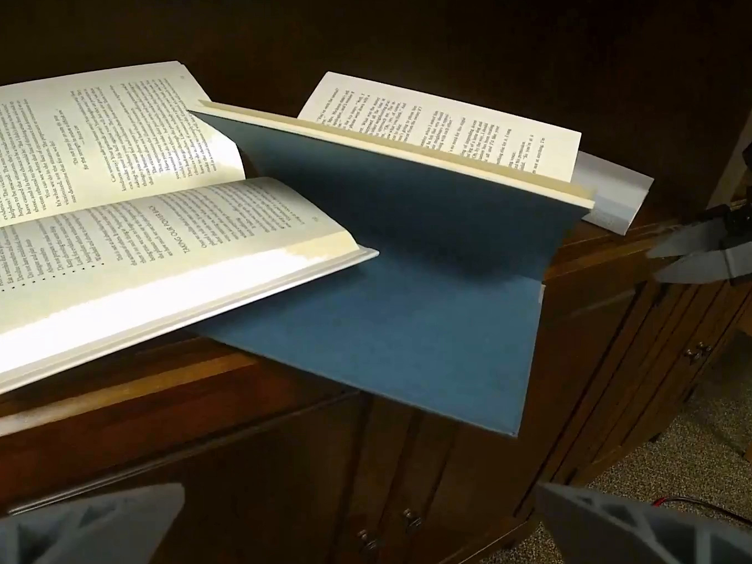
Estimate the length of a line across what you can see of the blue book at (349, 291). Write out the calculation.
Physical span ≈ 14.0 cm
Opposite edges: (324, 377), (394, 143)
Apparent span = √((394 - 324)² + (377 - 143)²) = 244 px
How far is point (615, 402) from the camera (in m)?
0.884
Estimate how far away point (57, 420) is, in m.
0.285
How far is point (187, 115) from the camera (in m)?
0.425
